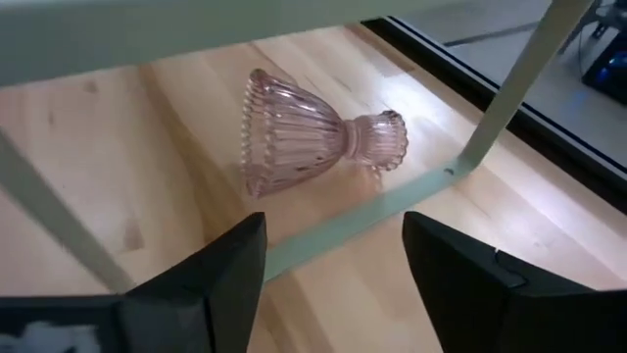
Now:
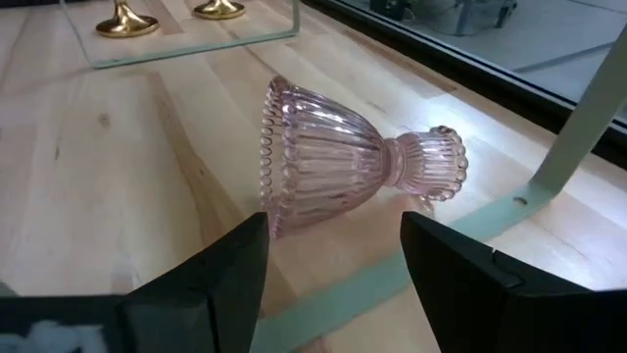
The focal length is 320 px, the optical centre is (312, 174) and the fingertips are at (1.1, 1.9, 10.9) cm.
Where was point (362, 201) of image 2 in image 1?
[325, 170]
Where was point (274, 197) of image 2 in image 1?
[254, 165]
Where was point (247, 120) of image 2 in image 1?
[228, 93]
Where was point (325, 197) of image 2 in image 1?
[296, 169]
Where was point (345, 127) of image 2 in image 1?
[313, 114]
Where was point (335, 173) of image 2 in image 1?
[304, 150]
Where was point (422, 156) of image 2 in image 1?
[373, 136]
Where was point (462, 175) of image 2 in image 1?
[403, 151]
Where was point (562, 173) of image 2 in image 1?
[481, 149]
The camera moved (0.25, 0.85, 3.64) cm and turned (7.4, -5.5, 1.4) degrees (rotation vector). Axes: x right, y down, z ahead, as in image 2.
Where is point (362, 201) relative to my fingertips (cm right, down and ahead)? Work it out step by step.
In image 1: (325, 170)
Lens distortion: small
With the camera's turn undone = (325, 170) rotated by (-7.4, 5.5, -1.4) degrees = (357, 211)
Parallax in y = 211 − 201 = 10 px
Pixels from centre = 211 − 174 = 37 px
Depth = (focal length × move down − pixels from centre × move ahead) / parallax = (320 × 0.85 − 37 × 3.64) / 10 = (272 − 134.68) / 10 = 137.32 / 10 = 13.7 cm
Right of the camera = (x − centre x) × depth / focal length = (362 − 312) × 13.7 / 320 = 2.1 cm
Down from the camera = (y − centre y) × depth / focal length = (201 − 174) × 13.7 / 320 = 1.2 cm
From the fingertips = (right, down, depth) − fingertips = (2.1, 1.2, 13.7) − (1.1, 1.9, 10.9) = (1.0, -0.7, 2.8) cm
Between the fingers? no
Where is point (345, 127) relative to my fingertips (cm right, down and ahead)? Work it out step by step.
In image 1: (313, 114)
Lens distortion: small
With the camera's turn undone = (313, 114) rotated by (-7.4, 5.5, -1.4) degrees = (343, 155)
Parallax in y = 155 − 127 = 28 px
Pixels from centre = 155 − 174 = -19 px
Depth = (focal length × move down − pixels from centre × move ahead) / parallax = (320 × 0.85 − (-19) × 3.64) / 28 = (272 − (-69.16)) / 28 = 341.16 / 28 = 12.2 cm
Right of the camera = (x − centre x) × depth / focal length = (345 − 312) × 12.2 / 320 = 1.3 cm
Down from the camera = (y − centre y) × depth / focal length = (127 − 174) × 12.2 / 320 = -1.8 cm
From the fingertips = (right, down, depth) − fingertips = (1.3, -1.8, 12.2) − (1.1, 1.9, 10.9) = (0.2, -3.7, 1.3) cm
Between the fingers? no
